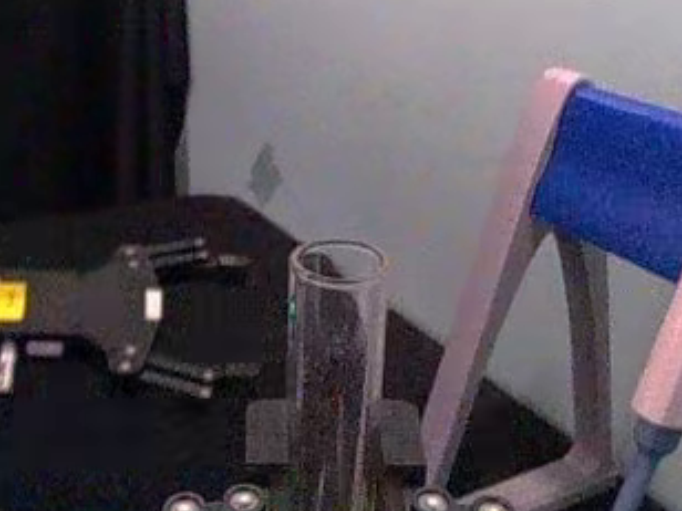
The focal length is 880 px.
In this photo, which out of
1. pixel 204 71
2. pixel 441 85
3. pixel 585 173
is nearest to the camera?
pixel 585 173

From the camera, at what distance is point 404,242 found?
75.4 centimetres

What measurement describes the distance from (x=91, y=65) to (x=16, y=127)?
0.387 feet

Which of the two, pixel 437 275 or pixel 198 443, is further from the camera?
pixel 437 275

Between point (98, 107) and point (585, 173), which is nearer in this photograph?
point (585, 173)

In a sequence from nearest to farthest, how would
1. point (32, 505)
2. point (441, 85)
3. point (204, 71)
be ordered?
point (32, 505) < point (441, 85) < point (204, 71)

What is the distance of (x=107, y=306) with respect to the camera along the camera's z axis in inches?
18.25

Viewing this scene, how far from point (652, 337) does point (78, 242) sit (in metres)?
0.55

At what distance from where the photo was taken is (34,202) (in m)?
1.06

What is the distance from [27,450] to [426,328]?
0.33m

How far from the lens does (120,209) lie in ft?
3.11

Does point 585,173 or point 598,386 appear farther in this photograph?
point 598,386

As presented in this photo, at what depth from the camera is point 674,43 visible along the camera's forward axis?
19.39 inches

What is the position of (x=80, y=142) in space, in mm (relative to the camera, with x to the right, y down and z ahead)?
(-326, -141, 1069)

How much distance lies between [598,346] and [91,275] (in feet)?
0.96

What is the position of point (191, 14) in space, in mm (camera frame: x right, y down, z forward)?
(-179, -289, 1013)

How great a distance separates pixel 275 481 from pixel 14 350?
0.34 meters

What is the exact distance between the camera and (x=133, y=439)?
586 millimetres

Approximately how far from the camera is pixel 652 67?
509 millimetres

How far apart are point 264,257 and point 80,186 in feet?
1.17

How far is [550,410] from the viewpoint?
2.099 ft

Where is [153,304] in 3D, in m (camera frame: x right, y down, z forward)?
(-0.101, 0.026, 0.471)

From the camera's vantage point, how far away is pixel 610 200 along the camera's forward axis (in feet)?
1.32
